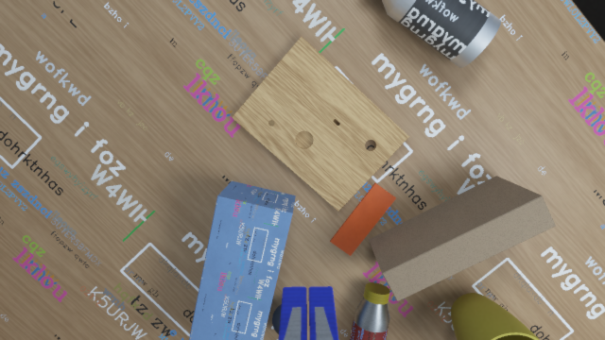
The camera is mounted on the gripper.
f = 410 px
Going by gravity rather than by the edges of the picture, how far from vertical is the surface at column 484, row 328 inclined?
About 2°

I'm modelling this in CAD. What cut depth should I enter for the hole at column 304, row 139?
About 0.006 m

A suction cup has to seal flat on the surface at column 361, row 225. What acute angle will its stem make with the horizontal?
About 90°

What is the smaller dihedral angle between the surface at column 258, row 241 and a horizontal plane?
About 0°

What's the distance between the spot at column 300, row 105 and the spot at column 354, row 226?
About 0.160 m

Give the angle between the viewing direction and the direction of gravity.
About 10°

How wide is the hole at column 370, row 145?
About 0.013 m

